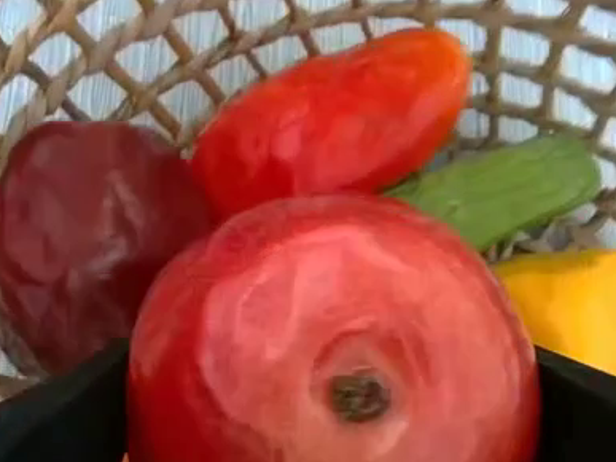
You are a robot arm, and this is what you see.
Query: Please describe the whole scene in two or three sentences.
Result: A large, glossy red, round item resembling a fruit or vegetable fills the foreground, with dark shapes, probably gripper fingers, on either side of it. Behind it are a dark red rounded item, an elongated red-orange item, a green elongated item and a partly visible yellow item. They appear to be in an open-weave basket, with a pale surface visible through the gaps.
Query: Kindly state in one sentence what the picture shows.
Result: The picture shows a close view of several colourful items resembling fruit or vegetables in a woven basket.
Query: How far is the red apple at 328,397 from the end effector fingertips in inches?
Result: 1.2
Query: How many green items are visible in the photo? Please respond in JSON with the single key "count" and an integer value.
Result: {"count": 1}
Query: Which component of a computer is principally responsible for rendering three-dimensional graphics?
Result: The graphics processing unit (GPU).
